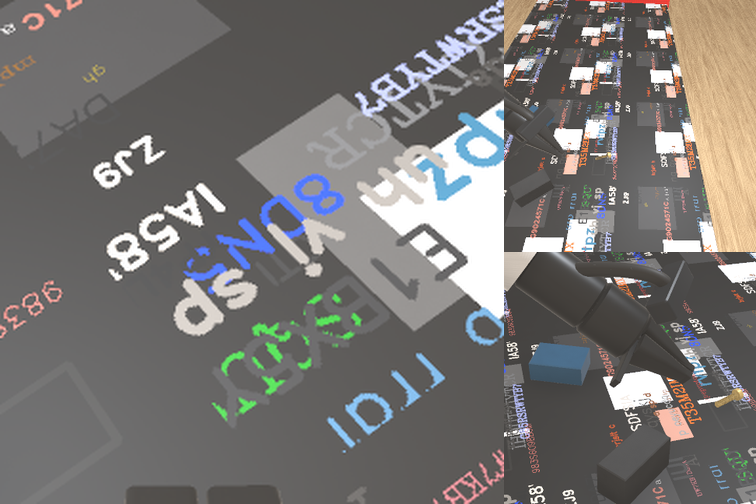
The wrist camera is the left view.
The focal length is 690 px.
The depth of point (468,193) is 9 in.
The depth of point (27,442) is 7 in.
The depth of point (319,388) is 8 in.
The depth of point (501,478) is 7 in.
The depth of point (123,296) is 8 in.
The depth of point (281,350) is 8 in.
